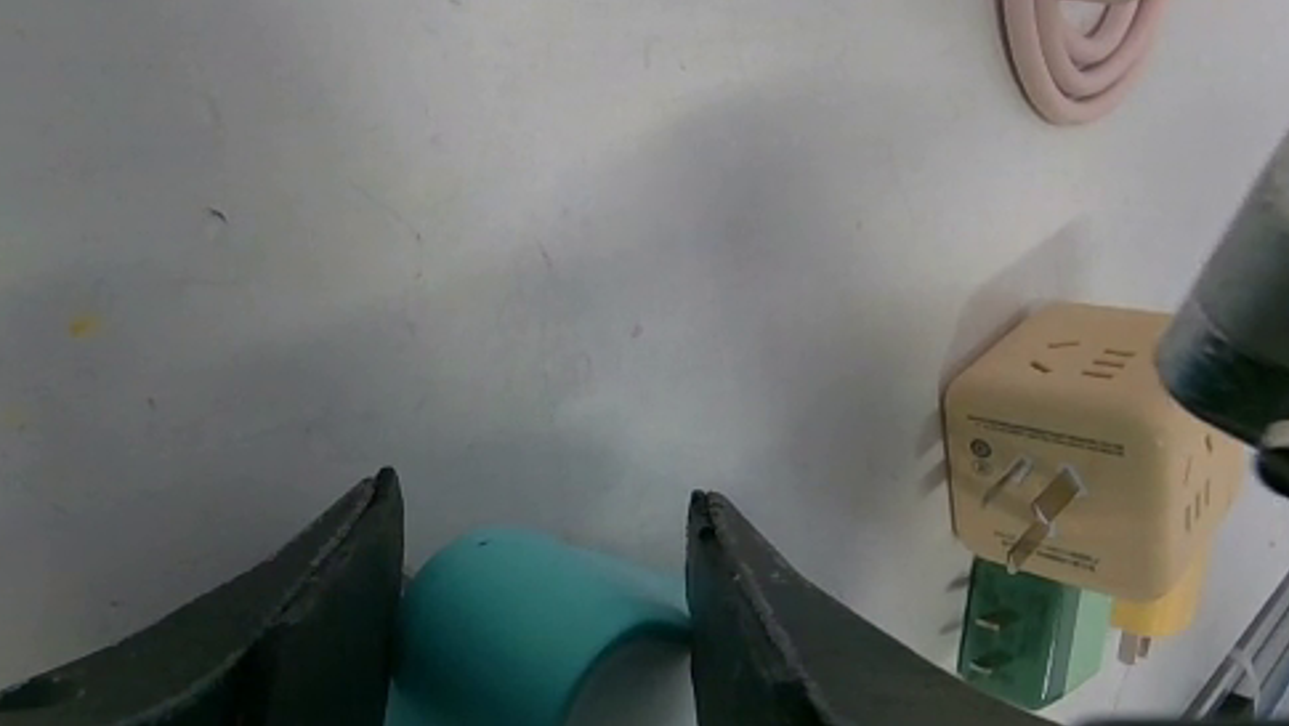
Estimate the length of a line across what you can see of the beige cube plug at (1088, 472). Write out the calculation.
Real span ≈ 7.4 cm
Opposite edges: (1073, 583), (1112, 309)
Apparent span = √((1112 − 1073)² + (583 − 309)²) = 277 px
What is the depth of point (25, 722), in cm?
6.4
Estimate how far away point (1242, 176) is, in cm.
41.3
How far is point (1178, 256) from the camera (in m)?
0.380
